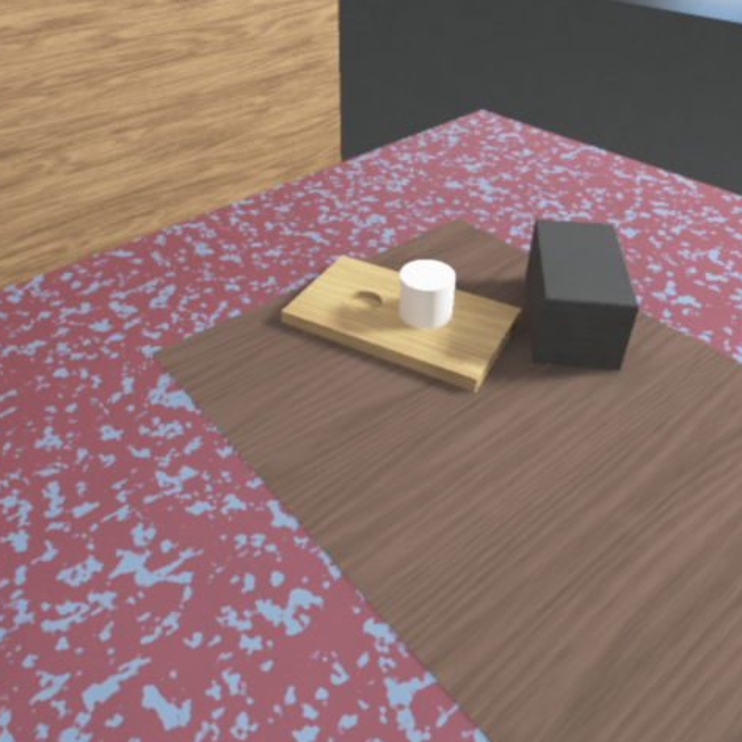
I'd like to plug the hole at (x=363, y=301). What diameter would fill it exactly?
~1 in
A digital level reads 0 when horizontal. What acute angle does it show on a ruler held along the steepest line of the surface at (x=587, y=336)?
~90°
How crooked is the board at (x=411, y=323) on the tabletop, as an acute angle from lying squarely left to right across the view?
~29°
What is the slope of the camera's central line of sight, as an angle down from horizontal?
~41°
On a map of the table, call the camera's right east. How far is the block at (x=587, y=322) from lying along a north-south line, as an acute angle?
~7°
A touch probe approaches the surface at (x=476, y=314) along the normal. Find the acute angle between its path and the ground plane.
~90°
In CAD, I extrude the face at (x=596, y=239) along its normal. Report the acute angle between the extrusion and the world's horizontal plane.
~90°
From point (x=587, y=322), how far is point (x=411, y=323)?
~4 in
